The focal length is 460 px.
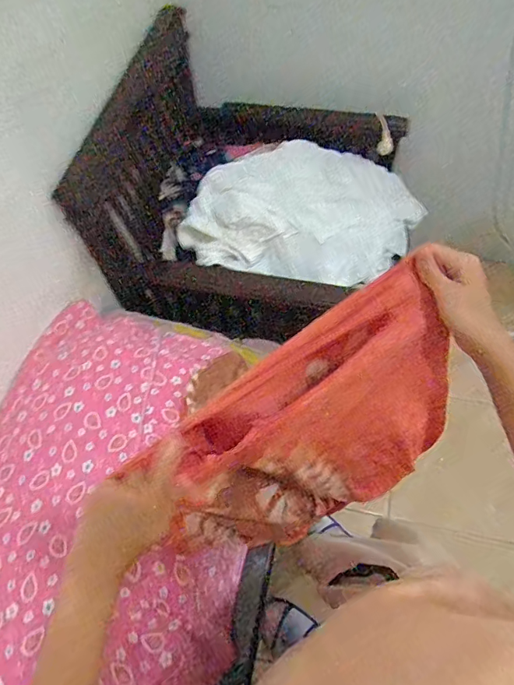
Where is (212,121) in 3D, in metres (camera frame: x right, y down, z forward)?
(-0.116, -0.583, 1.204)

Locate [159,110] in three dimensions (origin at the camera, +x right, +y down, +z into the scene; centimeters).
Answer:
(-24.0, -57.0, 111.8)

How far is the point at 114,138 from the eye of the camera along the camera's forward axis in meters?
1.045

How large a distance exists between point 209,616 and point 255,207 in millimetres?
832

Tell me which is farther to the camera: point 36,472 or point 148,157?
point 148,157

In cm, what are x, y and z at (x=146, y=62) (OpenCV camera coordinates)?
(-26.5, -66.7, 108.7)

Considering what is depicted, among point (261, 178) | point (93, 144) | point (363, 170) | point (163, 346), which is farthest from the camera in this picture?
point (363, 170)

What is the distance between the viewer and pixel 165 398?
780 mm

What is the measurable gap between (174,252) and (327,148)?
544 millimetres

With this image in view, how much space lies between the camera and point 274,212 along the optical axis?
1.068m

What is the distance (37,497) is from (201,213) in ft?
2.231

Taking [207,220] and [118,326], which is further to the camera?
[207,220]

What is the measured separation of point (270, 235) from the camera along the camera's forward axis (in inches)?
40.06

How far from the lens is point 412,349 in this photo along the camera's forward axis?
0.445 m

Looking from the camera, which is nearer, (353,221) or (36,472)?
(36,472)

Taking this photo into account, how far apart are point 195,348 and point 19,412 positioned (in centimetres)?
32.4

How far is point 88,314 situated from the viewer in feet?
3.101

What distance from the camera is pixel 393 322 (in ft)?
1.425

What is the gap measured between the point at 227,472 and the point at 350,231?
2.782 feet

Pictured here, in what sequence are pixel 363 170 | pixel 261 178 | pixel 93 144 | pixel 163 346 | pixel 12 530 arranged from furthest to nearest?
pixel 363 170 > pixel 261 178 > pixel 93 144 > pixel 163 346 > pixel 12 530

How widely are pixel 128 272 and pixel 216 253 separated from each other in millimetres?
226

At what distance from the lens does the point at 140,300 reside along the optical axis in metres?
1.115

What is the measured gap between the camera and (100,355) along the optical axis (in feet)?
2.692
